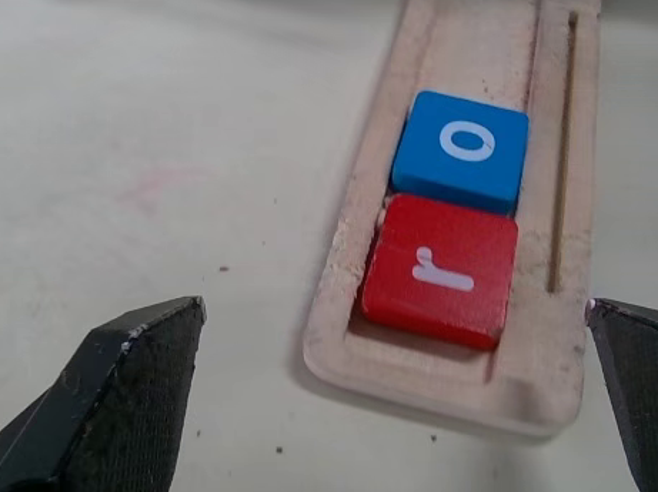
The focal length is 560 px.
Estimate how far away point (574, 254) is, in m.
0.14
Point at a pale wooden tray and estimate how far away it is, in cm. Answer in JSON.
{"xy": [498, 29], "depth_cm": 17.9}
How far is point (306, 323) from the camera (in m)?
0.13
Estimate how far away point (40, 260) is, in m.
0.14
